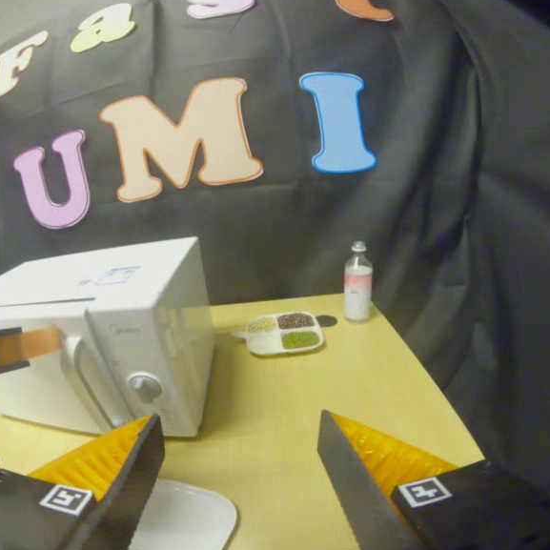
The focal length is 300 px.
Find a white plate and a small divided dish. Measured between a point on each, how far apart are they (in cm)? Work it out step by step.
White plate: at (190, 516), depth ≈ 25.7 cm
Small divided dish: at (278, 335), depth ≈ 61.3 cm
Difference across the image ≈ 23.9 cm
Depth difference = 61.3 − 25.7 = 35.6 cm
Straight-line distance = √(difference across the image² + depth difference²) = √(23.9² + 35.6²) = 42.9 cm
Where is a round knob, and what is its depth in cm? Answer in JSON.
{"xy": [143, 384], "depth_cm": 32.5}
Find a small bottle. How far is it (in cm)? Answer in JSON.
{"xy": [359, 270], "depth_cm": 57.0}
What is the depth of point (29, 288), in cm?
39.5
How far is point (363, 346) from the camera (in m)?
0.538
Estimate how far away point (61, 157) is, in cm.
64.1
